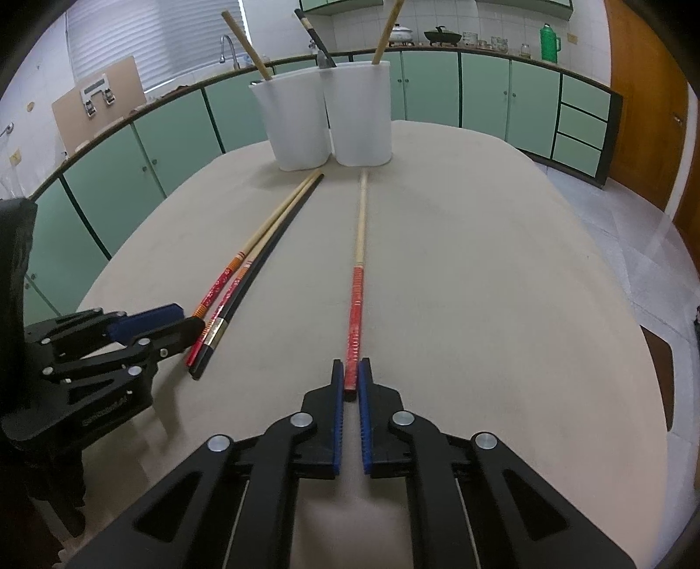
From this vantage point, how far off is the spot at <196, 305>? 6.8 inches
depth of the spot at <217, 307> 6.5 inches
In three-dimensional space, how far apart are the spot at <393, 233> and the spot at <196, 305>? 6.0 inches
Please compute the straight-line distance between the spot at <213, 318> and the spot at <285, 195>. 6.1 inches
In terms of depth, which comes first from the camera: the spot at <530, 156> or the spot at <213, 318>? The spot at <213, 318>
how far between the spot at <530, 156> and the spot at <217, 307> 84.1 inches
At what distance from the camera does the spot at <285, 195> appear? 10.0 inches
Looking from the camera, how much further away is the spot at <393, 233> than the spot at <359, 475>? 3.8 inches
